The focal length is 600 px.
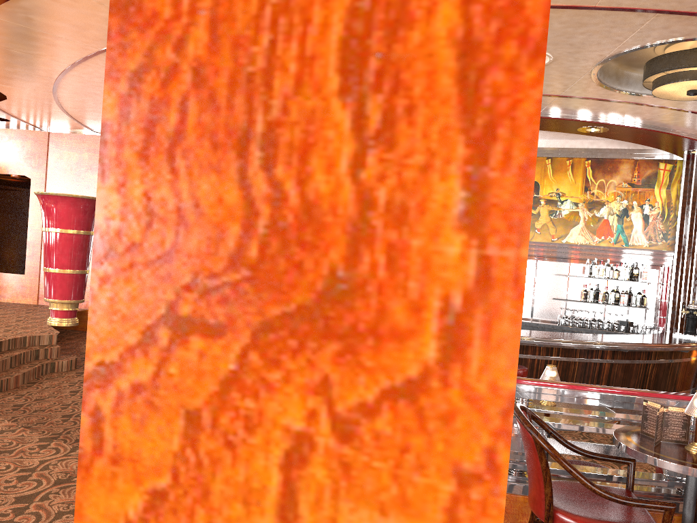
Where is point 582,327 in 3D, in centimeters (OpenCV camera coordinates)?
(355, 87, 915)

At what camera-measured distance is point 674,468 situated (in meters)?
2.33

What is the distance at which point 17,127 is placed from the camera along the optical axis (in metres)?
10.9

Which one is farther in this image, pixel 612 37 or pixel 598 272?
pixel 598 272

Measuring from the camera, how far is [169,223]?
1.56 feet

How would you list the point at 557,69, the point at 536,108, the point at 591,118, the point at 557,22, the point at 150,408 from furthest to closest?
the point at 591,118 > the point at 557,69 > the point at 557,22 > the point at 150,408 > the point at 536,108

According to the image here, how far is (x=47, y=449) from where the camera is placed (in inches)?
153

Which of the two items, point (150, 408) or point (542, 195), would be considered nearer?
point (150, 408)

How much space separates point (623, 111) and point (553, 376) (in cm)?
405

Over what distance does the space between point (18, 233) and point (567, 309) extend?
15.4 metres

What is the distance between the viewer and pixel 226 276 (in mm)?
467

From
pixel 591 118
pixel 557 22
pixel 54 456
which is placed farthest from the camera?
pixel 591 118

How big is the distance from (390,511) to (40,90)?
8.85 m

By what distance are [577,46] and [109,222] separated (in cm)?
507

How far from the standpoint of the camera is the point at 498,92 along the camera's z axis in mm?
422

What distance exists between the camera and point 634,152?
8914 mm

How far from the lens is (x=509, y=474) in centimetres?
301

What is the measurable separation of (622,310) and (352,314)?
974cm

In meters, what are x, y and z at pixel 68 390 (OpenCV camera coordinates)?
(-3.18, 1.37, 6.86)

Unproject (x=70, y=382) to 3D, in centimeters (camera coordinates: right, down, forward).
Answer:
(-333, 135, 723)

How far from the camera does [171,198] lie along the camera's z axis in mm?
475

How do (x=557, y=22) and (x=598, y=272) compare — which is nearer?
(x=557, y=22)

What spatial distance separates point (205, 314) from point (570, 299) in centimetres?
971
